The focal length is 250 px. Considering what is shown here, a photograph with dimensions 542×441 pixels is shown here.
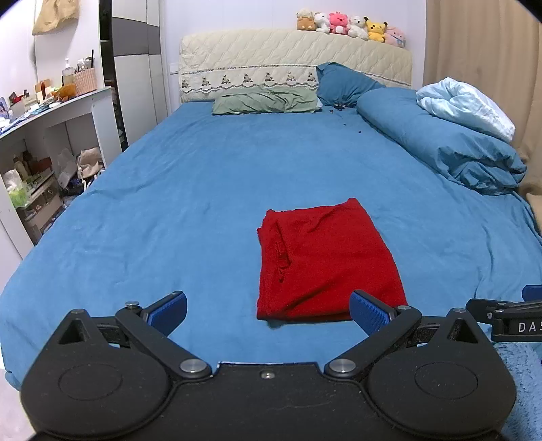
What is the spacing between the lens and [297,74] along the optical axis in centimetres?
150.8

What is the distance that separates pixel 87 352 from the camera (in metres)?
0.055

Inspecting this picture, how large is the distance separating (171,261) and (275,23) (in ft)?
6.040

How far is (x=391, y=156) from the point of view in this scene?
2.656ft

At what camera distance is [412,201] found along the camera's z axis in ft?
1.942

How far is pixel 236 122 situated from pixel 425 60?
132.8 cm

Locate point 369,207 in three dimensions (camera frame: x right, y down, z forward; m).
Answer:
(0.242, -0.067, 0.571)

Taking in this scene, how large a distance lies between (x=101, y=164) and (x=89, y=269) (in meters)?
0.838

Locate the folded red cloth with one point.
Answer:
(325, 261)

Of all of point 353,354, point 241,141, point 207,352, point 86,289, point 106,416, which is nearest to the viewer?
point 106,416

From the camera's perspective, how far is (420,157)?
77.2 cm

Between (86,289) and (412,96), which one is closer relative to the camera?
(86,289)

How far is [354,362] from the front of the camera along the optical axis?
0.062 meters

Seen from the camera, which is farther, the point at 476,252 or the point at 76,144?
the point at 76,144

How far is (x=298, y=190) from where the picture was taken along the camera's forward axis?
2.065ft

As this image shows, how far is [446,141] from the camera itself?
2.126 ft

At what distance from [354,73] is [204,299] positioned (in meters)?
1.759

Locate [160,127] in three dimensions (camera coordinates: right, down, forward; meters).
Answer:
(-0.545, -0.548, 1.108)
